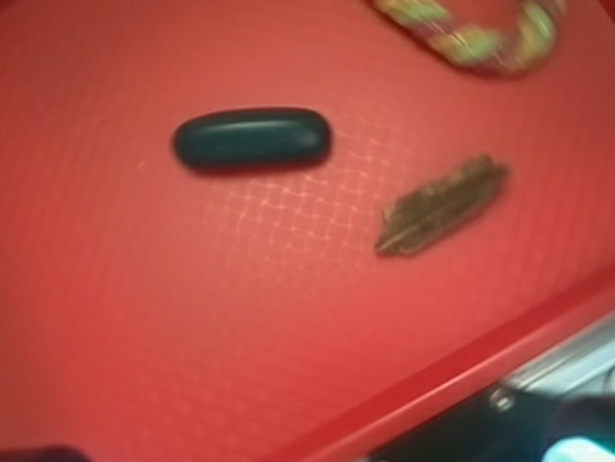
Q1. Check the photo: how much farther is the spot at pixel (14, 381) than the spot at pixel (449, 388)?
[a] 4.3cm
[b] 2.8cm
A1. a

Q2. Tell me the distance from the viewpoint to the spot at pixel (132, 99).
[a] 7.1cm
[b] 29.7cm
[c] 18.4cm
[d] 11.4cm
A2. b

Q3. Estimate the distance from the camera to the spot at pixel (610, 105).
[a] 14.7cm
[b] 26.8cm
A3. b

